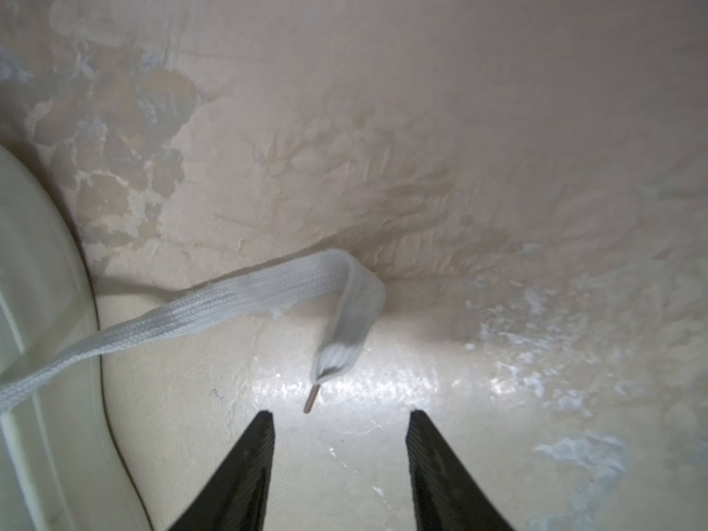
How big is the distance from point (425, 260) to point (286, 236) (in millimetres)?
56

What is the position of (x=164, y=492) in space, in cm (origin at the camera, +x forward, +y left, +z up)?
(16.2, 10.5, -11.7)

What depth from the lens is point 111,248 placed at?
0.439 feet

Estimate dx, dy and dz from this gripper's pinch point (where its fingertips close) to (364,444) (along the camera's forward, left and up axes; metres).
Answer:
(0.042, -0.009, -0.026)

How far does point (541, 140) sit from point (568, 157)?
0.034 feet

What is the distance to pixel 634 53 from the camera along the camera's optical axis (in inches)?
3.69

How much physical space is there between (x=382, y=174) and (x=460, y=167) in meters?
0.027

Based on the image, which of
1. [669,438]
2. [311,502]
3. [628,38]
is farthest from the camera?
[311,502]

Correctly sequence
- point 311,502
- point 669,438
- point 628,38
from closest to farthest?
point 628,38, point 669,438, point 311,502

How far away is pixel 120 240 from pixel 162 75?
6.9cm

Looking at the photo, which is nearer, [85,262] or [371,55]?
[371,55]

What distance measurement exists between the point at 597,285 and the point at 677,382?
0.146 feet

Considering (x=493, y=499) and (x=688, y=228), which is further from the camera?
(x=493, y=499)

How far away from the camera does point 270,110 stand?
0.111m

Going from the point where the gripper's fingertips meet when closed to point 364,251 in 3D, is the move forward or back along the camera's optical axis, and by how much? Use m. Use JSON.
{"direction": "forward", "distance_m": 0.023}

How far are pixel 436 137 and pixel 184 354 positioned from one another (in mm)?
142

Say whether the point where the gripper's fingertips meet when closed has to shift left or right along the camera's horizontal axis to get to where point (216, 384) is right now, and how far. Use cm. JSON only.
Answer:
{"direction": "left", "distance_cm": 6.1}

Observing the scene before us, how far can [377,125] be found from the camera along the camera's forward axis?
0.107 meters

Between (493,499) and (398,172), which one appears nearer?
(398,172)

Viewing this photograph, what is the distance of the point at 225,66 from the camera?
0.110m

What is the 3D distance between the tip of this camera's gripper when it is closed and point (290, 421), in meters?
0.054

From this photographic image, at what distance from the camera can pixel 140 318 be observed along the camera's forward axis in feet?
0.452

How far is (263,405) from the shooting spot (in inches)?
5.52

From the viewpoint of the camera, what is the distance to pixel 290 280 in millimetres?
125

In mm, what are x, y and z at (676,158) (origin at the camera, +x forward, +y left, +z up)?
(98, -101, 32)

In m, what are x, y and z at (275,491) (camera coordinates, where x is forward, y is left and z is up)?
(0.150, 0.040, -0.106)

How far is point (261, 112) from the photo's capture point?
11.2cm
